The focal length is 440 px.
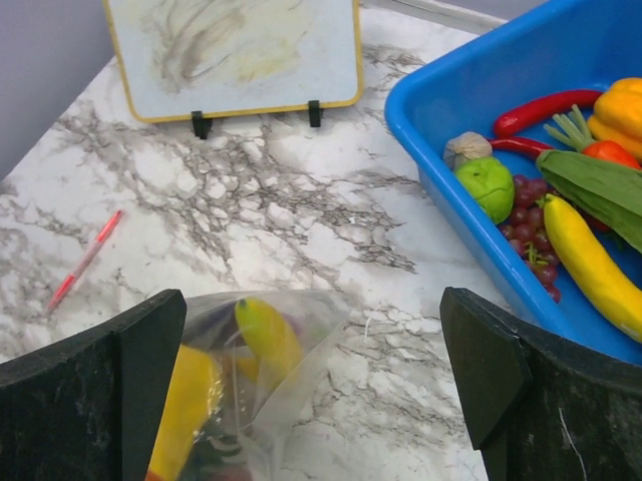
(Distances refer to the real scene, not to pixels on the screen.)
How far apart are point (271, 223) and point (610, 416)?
45.2cm

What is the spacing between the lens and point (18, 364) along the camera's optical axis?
8.6 cm

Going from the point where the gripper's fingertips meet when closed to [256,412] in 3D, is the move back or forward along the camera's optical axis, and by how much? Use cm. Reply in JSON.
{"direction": "forward", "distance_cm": 15.2}

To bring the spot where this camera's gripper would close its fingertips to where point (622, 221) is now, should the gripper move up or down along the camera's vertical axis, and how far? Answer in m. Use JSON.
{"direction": "up", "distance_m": 0.035}

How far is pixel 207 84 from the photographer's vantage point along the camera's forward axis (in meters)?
0.53

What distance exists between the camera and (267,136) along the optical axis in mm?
549

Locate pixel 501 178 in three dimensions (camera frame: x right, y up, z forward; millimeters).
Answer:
(167, 57, 397)

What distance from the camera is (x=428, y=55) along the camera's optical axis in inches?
21.85

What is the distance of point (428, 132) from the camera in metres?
0.43

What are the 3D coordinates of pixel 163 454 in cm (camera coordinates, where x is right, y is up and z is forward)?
(-9.7, -13.2, 26.7)

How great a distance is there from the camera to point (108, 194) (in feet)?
1.83

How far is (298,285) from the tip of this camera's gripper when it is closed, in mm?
319

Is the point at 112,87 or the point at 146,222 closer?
the point at 146,222

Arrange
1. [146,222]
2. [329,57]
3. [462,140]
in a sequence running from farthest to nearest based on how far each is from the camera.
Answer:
[146,222]
[329,57]
[462,140]

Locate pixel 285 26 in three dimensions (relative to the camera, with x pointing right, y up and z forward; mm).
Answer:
(-40, 242, 493)

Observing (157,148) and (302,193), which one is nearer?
(302,193)

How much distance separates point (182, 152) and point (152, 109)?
6.4 cm

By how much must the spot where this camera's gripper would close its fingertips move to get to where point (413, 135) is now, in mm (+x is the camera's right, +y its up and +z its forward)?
(81, 107, 214)

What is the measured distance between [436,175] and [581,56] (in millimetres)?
256

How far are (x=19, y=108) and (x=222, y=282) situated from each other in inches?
16.25

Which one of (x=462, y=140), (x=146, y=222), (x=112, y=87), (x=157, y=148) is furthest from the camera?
(x=112, y=87)

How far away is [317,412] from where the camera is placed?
41.2 cm

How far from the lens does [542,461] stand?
0.263 ft

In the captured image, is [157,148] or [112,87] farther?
[112,87]

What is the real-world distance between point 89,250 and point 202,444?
339 mm

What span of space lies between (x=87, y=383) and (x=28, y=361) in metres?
0.01

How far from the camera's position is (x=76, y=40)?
0.65m
